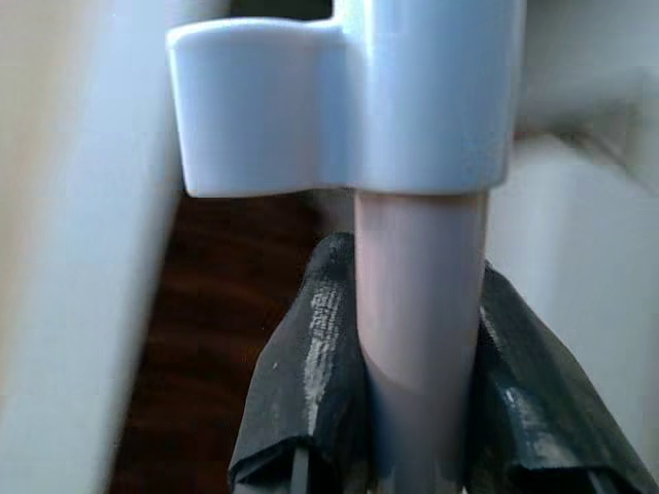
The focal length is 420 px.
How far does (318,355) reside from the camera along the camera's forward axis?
5.7 cm

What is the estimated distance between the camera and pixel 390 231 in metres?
0.06

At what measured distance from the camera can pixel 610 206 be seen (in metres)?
0.86

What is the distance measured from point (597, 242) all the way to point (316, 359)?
0.97m

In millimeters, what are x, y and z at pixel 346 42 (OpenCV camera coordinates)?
(2, -26, 55)

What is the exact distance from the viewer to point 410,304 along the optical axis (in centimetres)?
5.5

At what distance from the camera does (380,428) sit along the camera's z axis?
0.201 feet

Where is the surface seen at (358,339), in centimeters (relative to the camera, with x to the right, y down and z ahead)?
(0.4, 1.4, 6.1)

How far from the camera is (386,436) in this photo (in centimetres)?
6.1

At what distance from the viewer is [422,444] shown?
0.06m

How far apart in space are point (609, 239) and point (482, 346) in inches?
38.63

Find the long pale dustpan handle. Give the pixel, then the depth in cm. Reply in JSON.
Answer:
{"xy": [420, 277], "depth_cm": 5.5}

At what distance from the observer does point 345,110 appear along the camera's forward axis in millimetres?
56

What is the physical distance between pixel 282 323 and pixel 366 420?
0.02m
